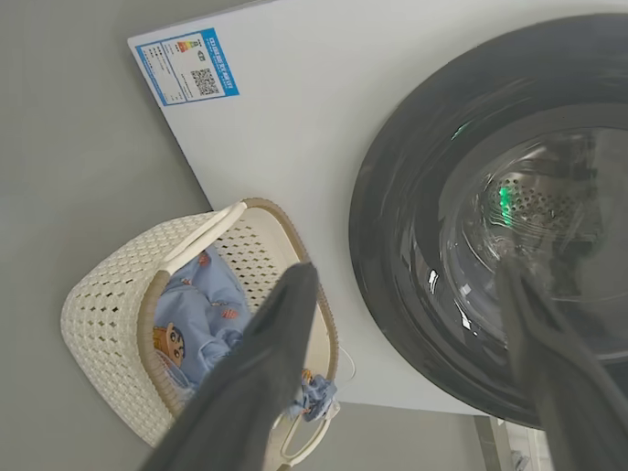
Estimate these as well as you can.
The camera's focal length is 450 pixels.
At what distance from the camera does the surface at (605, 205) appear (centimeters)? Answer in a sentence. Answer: The distance from the camera to the surface at (605, 205) is 42.1 centimetres.
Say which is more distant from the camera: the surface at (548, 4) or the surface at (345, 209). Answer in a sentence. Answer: Seen from the camera, of the surface at (548, 4) and the surface at (345, 209) the further one is the surface at (345, 209).
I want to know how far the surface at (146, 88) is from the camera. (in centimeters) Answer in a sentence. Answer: The range from the camera to the surface at (146, 88) is 54.1 centimetres.
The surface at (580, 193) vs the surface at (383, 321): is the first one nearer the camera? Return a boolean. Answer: true
